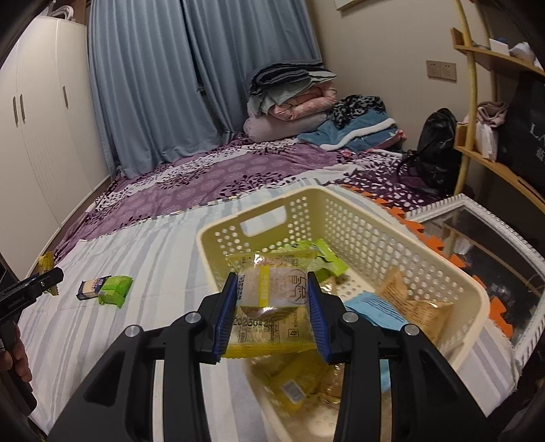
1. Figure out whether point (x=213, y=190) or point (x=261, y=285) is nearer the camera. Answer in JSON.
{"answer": "point (x=261, y=285)"}
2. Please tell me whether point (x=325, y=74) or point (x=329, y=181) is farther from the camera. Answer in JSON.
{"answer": "point (x=325, y=74)"}
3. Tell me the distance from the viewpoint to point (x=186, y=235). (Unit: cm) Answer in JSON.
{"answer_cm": 48}
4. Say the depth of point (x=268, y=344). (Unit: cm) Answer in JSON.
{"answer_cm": 9}
